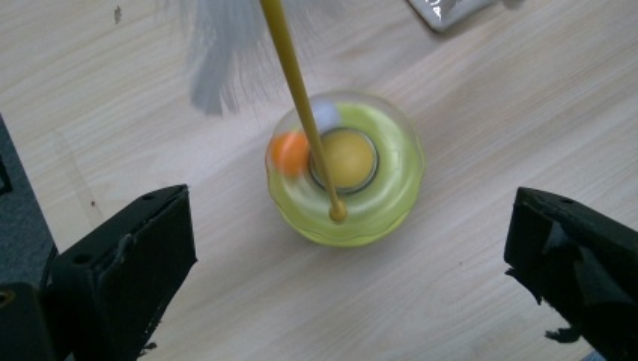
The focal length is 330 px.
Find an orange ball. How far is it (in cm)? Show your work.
Position in the image: (289, 146)
Endpoints: (289, 133), (289, 175)
Size in the image = 175 − 133 = 42 px
Real size ≈ 2.4 cm
Depth = focal length × real size ÷ size in the image = 330 × 2.4 ÷ 42 = 18.9 cm
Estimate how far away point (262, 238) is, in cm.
22.5
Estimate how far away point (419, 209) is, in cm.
22.6
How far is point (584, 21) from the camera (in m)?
0.249
